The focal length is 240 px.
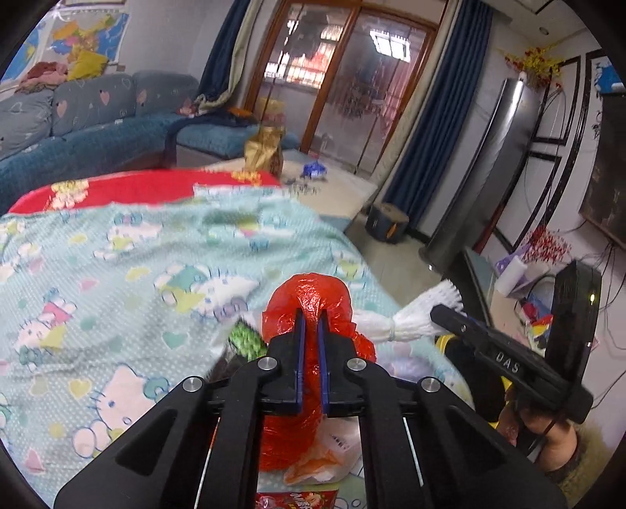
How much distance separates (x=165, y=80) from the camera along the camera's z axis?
1731mm

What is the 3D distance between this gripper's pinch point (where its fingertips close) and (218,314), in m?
0.167

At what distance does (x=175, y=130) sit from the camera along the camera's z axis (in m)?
1.571

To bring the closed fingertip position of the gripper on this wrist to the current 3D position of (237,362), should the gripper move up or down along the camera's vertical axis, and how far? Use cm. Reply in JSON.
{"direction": "down", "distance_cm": 4.0}

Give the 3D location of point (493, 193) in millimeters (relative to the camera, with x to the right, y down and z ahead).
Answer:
(1399, -489, 1411)

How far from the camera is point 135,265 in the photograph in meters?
0.257

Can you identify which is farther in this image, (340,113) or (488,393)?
(340,113)

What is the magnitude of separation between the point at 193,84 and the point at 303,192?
2.493 m

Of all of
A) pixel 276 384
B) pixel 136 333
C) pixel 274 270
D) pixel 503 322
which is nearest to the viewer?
pixel 276 384

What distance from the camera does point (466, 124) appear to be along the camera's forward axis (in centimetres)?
153.7

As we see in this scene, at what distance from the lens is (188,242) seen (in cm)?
31.3

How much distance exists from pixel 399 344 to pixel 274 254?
0.743 feet

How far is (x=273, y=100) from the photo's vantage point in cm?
225.7

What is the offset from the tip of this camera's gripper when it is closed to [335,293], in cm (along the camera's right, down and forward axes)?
(1.4, -1.4, 0.5)

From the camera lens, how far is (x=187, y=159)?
1.608 metres

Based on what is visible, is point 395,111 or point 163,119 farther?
point 395,111

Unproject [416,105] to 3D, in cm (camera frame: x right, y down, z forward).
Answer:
(86.3, -124.4, 154.8)

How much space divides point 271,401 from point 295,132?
2694mm

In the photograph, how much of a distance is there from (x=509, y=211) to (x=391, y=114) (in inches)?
56.50

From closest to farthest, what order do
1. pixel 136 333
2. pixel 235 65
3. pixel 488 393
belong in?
1. pixel 136 333
2. pixel 488 393
3. pixel 235 65

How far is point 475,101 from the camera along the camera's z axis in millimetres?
1391

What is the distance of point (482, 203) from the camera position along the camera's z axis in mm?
1467

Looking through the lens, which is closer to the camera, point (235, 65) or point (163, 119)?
point (163, 119)

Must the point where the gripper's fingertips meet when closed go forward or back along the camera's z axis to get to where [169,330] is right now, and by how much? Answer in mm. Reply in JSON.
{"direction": "forward", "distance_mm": 86}

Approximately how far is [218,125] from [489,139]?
84.57 inches

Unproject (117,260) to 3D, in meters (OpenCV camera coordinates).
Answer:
(-0.265, 0.004, 0.250)

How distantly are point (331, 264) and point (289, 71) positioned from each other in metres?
2.639
